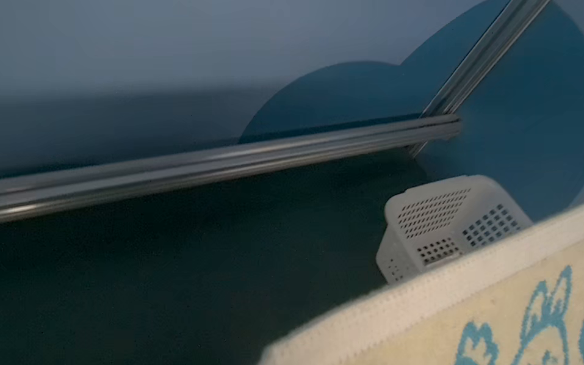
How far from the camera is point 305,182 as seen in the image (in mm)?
658

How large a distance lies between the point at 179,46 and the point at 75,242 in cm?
24.4

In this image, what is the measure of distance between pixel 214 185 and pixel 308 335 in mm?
502

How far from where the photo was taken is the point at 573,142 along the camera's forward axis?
65.2 cm

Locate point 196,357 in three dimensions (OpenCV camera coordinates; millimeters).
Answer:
(-106, 178, 456)

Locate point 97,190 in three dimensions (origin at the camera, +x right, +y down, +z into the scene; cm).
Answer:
(-22.5, 0.8, 45.7)

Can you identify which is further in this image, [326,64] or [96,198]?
[326,64]

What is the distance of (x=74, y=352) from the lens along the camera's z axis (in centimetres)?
41.2

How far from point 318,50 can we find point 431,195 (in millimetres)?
266

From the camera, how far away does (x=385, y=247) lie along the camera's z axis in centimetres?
59.9

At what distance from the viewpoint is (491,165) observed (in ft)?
2.487

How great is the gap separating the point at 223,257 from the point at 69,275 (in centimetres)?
17.9

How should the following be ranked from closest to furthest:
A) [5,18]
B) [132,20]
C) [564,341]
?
[564,341]
[5,18]
[132,20]

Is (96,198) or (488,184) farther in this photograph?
(488,184)

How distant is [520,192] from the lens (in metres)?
0.728

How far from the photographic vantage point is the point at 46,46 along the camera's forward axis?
347 millimetres

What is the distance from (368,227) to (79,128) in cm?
43.5

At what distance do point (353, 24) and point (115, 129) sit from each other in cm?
32.1

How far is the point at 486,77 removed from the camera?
2.395 feet

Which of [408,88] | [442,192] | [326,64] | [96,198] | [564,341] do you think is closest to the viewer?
[564,341]

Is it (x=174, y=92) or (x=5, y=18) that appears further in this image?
(x=174, y=92)

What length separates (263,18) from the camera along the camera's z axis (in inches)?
17.44

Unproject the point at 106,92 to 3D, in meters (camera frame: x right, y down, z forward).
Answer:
(-0.200, -0.090, 0.421)
